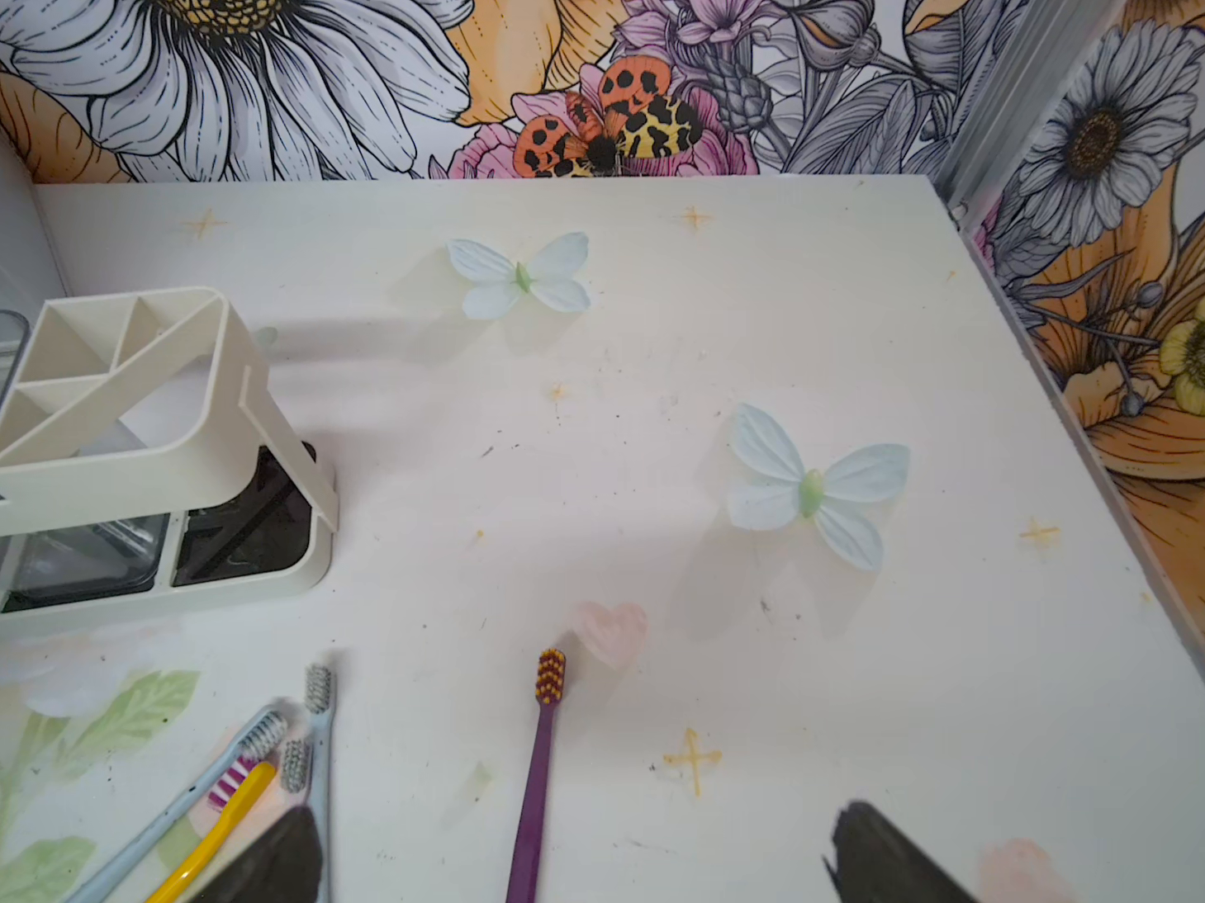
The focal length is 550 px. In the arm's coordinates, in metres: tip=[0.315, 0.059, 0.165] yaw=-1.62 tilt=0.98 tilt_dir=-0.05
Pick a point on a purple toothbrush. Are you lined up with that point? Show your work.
Purple toothbrush: pixel (535, 809)
Spot straight below the gripper: (580, 840)
Offset right in the image ~ -0.020 m
Offset up in the image ~ 0.010 m
Image right, in the arm's axes = (cos(yaw), sin(yaw)) = (cos(-1.62), sin(-1.62)) = (-0.049, -0.999)
Image up, in the arm's axes = (-sin(yaw), cos(yaw)) = (0.999, -0.049)
Move = offset right * image right + offset up * image up = -0.020 * (-0.049, -0.999) + 0.010 * (0.999, -0.049) = (0.011, 0.019) m
Goal = tip + move = (0.315, 0.059) + (0.011, 0.019) = (0.326, 0.078) m
Length of the move = sqrt(0.011**2 + 0.019**2) = 0.022 m
Lined up (within 0.02 m)? 0.022 >= 0.02, so no
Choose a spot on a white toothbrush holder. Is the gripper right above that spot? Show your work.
White toothbrush holder: pixel (140, 474)
Spot straight below the gripper: (580, 840)
Offset right in the image ~ -0.155 m
Offset up in the image ~ 0.102 m
Image right, in the arm's axes = (cos(yaw), sin(yaw)) = (cos(-1.62), sin(-1.62)) = (-0.049, -0.999)
Image up, in the arm's axes = (-sin(yaw), cos(yaw)) = (0.999, -0.049)
Move = offset right * image right + offset up * image up = -0.155 * (-0.049, -0.999) + 0.102 * (0.999, -0.049) = (0.109, 0.150) m
Goal = tip + move = (0.315, 0.059) + (0.109, 0.150) = (0.424, 0.209) m
Length of the move = sqrt(0.109**2 + 0.150**2) = 0.185 m
Lined up (within 0.02 m)? 0.185 >= 0.02, so no
